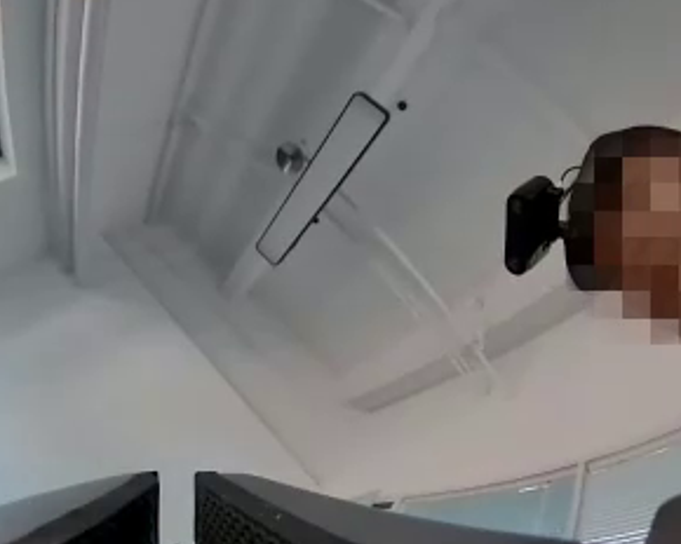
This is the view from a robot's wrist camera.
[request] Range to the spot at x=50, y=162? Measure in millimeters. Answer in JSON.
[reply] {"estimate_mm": 1729}
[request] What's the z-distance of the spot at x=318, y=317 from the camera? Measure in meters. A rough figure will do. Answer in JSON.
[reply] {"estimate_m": 3.19}
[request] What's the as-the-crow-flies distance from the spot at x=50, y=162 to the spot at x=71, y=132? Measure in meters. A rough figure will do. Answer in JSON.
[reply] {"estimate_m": 0.45}
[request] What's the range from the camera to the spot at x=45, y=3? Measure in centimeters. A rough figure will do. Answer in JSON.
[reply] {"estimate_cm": 111}
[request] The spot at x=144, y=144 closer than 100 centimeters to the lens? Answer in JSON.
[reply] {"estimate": false}
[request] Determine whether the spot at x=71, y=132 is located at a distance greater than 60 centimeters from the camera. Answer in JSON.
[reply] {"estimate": true}
